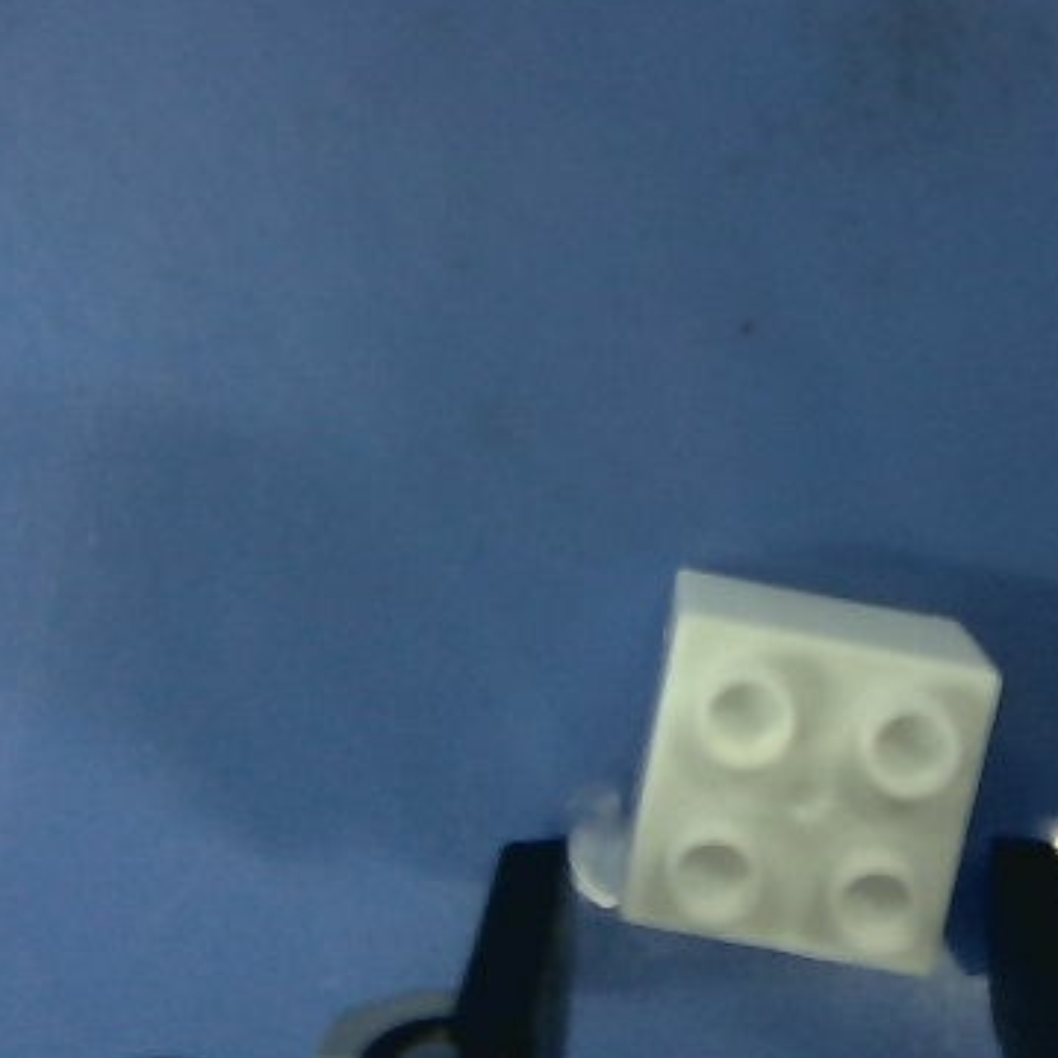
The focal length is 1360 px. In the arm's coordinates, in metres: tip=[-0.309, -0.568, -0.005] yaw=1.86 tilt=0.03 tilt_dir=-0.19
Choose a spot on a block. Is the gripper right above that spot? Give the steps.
Block: at (817, 732)
Spot straight below the gripper: (791, 903)
Offset right in the picture ≈ 0.001 m
Offset up in the picture ≈ 0.029 m
Picture right, in the arm's axes = (cos(yaw), sin(yaw)) = (cos(1.86), sin(1.86)) = (-0.285, 0.958)
Picture up, in the arm's axes = (-sin(yaw), cos(yaw)) = (-0.958, -0.285)
Move = offset right × picture right + offset up × picture up = 0.001 × (-0.285, 0.958) + 0.029 × (-0.958, -0.285) = (-0.028, -0.007) m
New position = tip + move = (-0.309, -0.568) + (-0.028, -0.007) = (-0.337, -0.575) m
Length of the move = √((-0.028)² + (-0.007)²) = 0.029 m
Lined up (within 0.02 m)? 0.029 ≥ 0.02, so no
